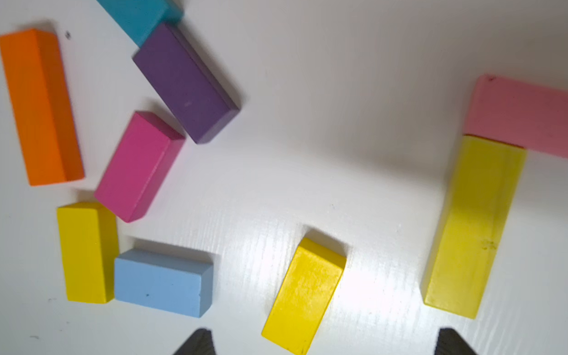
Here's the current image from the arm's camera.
[request] So how far away from us is the spot at (x=189, y=37) in this picture?
[reply] 19.5 cm
[request] Which of the two, the spot at (x=445, y=332) or the spot at (x=276, y=74), is further from the camera?
[reply] The spot at (x=276, y=74)
[request] Which is the closer of the two, the spot at (x=89, y=45) or the spot at (x=471, y=220)?
[reply] The spot at (x=471, y=220)
[request] Find the distance between the spot at (x=528, y=149) and the camera.
[reply] 14.3 cm
[request] What's the depth of the spot at (x=148, y=17) in this frame?
[reply] 18.6 cm
